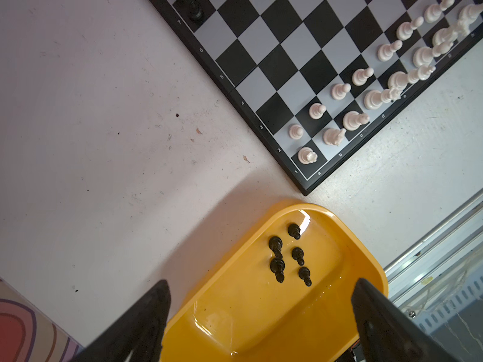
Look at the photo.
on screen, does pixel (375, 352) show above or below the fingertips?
Below.
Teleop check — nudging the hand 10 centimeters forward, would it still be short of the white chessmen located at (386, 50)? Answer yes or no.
Yes.
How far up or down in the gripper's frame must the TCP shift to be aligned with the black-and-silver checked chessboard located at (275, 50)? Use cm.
10.4 centimeters up.
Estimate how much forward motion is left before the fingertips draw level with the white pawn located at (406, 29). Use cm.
19.4 centimeters.
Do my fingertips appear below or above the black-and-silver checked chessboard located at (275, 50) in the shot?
Below.
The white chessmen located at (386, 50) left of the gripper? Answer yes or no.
No.
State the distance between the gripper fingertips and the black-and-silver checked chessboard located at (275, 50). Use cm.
21.6 centimeters.
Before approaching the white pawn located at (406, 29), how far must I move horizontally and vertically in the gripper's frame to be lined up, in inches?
6.2 inches right; 4.8 inches up.
